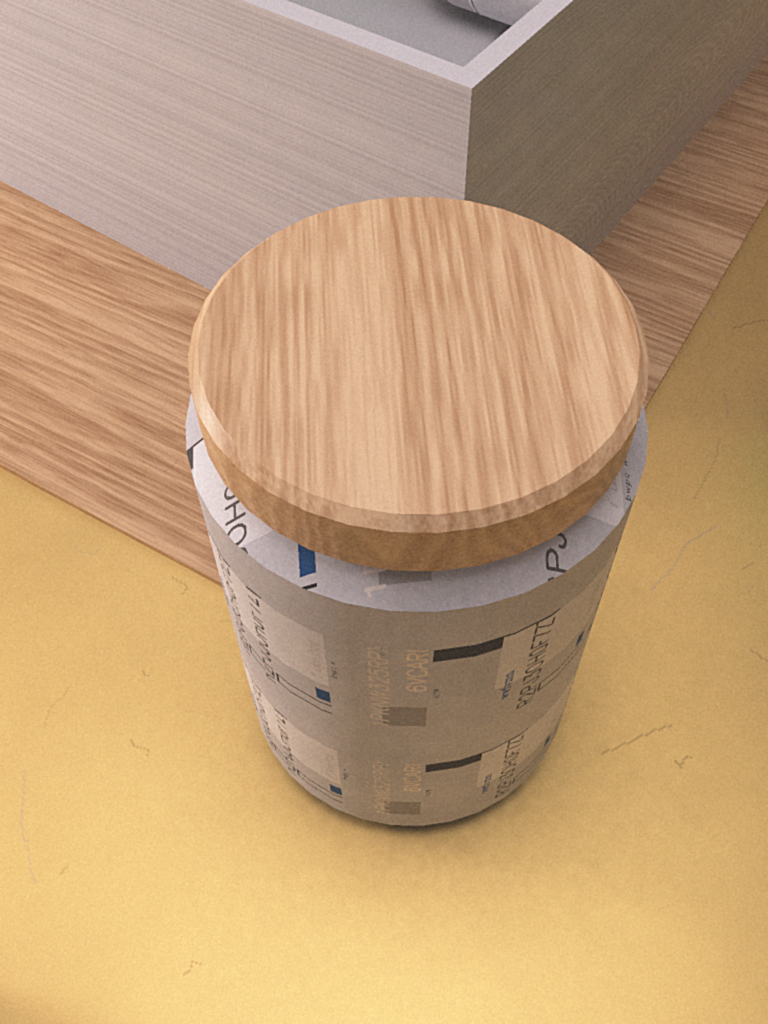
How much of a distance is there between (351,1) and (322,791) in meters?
0.400

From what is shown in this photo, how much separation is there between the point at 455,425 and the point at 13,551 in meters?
0.199

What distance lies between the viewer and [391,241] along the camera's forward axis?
187 millimetres

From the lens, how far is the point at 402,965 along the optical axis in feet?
0.794

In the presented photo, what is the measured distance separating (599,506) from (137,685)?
164 mm

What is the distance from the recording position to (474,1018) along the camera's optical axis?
0.772 ft

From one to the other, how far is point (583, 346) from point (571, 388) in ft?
0.033

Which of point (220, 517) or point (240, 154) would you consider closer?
point (220, 517)

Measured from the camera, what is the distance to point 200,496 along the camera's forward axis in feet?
0.588

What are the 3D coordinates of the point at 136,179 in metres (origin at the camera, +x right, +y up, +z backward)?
(-0.088, 0.118, -0.355)

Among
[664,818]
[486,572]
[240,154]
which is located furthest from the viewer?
[240,154]

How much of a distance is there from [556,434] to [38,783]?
0.184 meters

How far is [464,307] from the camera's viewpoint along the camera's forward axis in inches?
6.96

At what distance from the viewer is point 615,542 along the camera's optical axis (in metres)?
0.183

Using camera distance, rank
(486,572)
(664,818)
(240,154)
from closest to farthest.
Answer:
(486,572)
(664,818)
(240,154)

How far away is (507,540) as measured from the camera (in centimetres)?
15.8

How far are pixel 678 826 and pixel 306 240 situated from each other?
177 mm

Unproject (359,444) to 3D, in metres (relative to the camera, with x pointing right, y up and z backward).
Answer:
(-0.004, 0.011, -0.159)

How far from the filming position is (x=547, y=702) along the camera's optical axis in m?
0.220

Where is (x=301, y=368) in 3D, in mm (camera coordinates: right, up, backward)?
(-14, 24, -169)

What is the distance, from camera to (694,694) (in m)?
0.282

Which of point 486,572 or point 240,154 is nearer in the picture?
point 486,572
